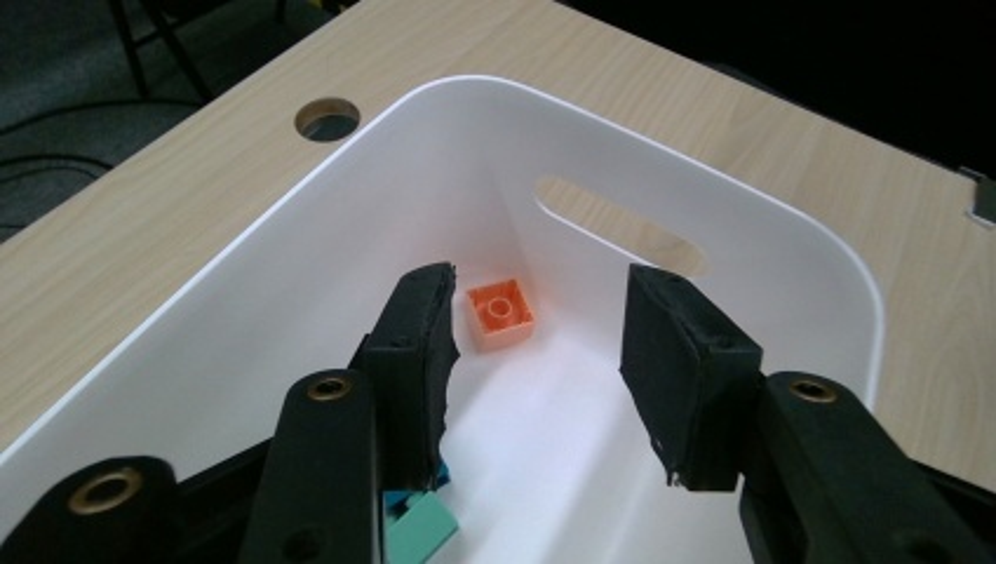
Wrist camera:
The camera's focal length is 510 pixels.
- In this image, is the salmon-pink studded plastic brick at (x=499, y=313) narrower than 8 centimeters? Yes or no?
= Yes.
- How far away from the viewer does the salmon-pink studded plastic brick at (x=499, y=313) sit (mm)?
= 291
